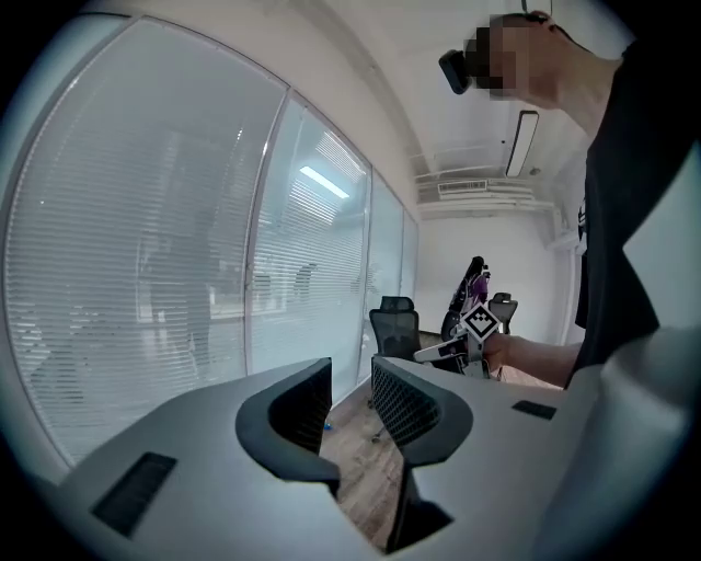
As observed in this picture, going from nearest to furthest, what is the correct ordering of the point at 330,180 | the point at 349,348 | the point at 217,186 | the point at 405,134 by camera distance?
1. the point at 217,186
2. the point at 330,180
3. the point at 349,348
4. the point at 405,134

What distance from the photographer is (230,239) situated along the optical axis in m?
0.57

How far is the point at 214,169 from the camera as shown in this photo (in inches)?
18.44

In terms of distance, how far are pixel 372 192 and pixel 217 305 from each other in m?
1.52

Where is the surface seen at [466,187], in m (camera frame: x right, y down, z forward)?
(1.964, -1.555, 2.260)

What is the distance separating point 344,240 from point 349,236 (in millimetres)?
80

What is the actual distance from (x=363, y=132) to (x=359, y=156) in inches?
12.41

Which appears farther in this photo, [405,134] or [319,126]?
[405,134]

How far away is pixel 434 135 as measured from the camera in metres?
1.73

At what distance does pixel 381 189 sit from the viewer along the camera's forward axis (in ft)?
5.39

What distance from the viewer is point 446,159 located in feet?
7.00

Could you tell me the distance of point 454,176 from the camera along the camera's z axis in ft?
8.16

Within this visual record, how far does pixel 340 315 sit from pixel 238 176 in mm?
1032

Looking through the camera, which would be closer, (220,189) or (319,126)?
(220,189)

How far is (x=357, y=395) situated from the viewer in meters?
1.39

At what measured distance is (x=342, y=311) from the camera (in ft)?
4.04

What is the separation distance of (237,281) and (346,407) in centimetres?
130.3

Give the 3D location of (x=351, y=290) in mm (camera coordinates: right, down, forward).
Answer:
(9, 89, 1303)

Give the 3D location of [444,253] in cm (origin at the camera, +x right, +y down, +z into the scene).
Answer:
(188.6, -52.1, 304.2)

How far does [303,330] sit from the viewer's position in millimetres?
931

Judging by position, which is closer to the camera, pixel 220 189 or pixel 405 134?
pixel 220 189

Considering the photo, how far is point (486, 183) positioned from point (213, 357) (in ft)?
11.79

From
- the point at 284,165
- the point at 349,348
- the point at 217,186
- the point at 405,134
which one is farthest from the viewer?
the point at 405,134
